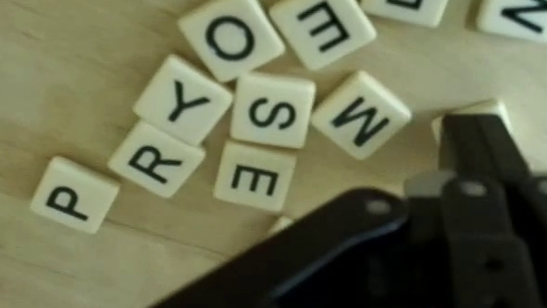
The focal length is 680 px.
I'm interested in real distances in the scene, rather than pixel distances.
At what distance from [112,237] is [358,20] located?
0.097m

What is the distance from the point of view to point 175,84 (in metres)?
0.164

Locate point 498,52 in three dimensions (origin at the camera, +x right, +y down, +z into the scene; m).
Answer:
(0.054, -0.024, 0.157)

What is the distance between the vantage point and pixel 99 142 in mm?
181

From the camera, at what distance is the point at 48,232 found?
201mm

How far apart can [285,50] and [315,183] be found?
4.2cm

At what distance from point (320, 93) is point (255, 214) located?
0.143 ft

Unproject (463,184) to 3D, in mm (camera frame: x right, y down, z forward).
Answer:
(36, 6, 127)

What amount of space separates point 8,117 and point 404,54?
0.329ft

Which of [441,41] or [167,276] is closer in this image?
[441,41]

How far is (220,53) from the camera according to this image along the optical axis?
6.25 inches

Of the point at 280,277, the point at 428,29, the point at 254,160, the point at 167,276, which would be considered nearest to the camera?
the point at 280,277

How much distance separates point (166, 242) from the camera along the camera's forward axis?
200 mm

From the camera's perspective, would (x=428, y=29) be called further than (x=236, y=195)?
No

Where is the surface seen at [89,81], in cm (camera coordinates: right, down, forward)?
(-4.5, -1.8, 17.1)

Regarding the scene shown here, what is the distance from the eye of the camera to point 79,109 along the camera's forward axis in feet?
0.576

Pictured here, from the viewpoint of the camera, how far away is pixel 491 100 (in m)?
0.165

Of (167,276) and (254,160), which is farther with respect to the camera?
(167,276)

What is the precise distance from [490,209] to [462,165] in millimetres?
22

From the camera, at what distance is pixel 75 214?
0.190 metres

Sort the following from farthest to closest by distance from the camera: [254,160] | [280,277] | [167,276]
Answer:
1. [167,276]
2. [254,160]
3. [280,277]

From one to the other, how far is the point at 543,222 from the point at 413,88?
0.058 metres

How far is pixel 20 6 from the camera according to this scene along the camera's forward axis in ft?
0.525
